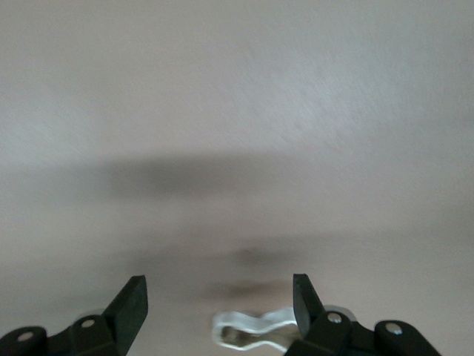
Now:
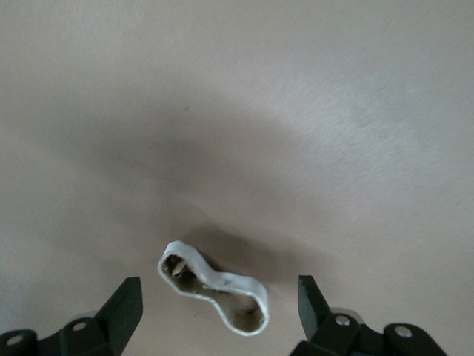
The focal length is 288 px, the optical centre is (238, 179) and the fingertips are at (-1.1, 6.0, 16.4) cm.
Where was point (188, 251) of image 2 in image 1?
[231, 317]
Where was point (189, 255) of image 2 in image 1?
[234, 320]
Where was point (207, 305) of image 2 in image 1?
[265, 346]
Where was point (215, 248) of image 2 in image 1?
[249, 299]
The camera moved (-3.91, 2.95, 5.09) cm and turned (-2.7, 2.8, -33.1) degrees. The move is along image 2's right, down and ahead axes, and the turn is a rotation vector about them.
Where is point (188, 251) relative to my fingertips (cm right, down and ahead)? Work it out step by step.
Same point in image 1: (231, 317)
Lens distortion: small
Without the rotation = (231, 317) rotated by (2.7, -2.8, 33.1) degrees = (148, 273)
Disparity in x = 148 - 188 = -40 px
Pixels from centre = 148 - 238 = -90 px
Depth = (focal length × move right - pixels from centre × move ahead) / disparity = (288 × (-3.91) - (-90) × 5.09) / (-40) = (-1126.08 - (-458.1)) / (-40) = -667.98 / (-40) = 16.7 cm
Right of the camera = (x - centre x) × depth / focal length = (188 - 238) × 16.7 / 288 = -2.9 cm
Down from the camera = (y - centre y) × depth / focal length = (251 - 179) × 16.7 / 288 = 4.2 cm
Offset = (right, down, depth) - fingertips = (-2.9, 4.2, 16.7) - (-1.1, 6.0, 16.4) = (-1.8, -1.8, 0.3) cm
Is that point where the fingertips would close? maybe
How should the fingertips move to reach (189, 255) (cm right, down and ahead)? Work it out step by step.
Same point in image 1: (234, 320)
Lens distortion: small
Without the rotation = (234, 320) rotated by (2.7, -2.8, 33.1) degrees = (149, 277)
Disparity in x = 149 - 189 = -40 px
Pixels from centre = 149 - 238 = -89 px
Depth = (focal length × move right - pixels from centre × move ahead) / disparity = (288 × (-3.91) - (-89) × 5.09) / (-40) = (-1126.08 - (-453.01)) / (-40) = -673.07 / (-40) = 16.8 cm
Right of the camera = (x - centre x) × depth / focal length = (189 - 238) × 16.8 / 288 = -2.9 cm
Down from the camera = (y - centre y) × depth / focal length = (255 - 179) × 16.8 / 288 = 4.4 cm
Offset = (right, down, depth) - fingertips = (-2.9, 4.4, 16.8) - (-1.1, 6.0, 16.4) = (-1.8, -1.6, 0.4) cm
Is that point where the fingertips would close? maybe
